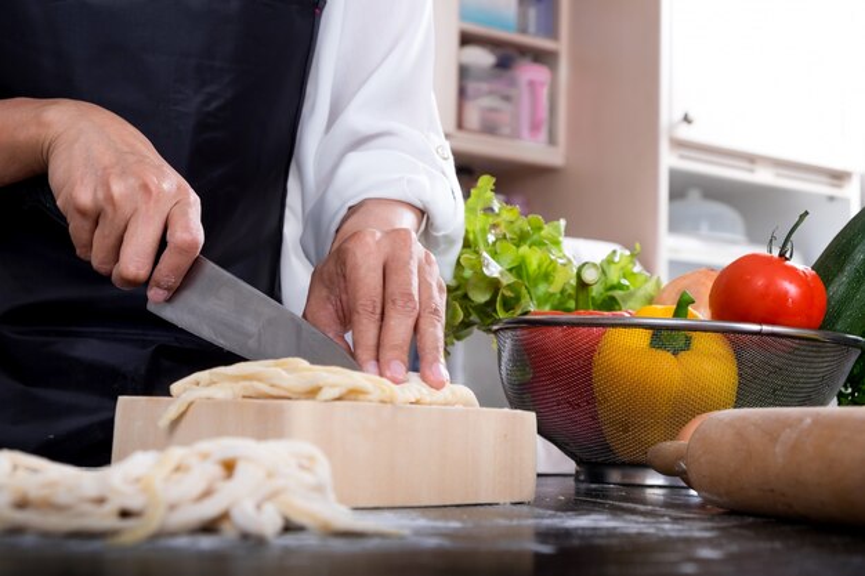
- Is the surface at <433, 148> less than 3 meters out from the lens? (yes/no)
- Yes
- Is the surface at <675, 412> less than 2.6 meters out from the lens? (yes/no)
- Yes
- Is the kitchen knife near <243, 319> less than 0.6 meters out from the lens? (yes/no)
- No
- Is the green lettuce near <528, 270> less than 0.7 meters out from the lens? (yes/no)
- No
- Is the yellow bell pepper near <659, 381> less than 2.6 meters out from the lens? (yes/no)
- Yes
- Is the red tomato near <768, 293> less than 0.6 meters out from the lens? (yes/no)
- No
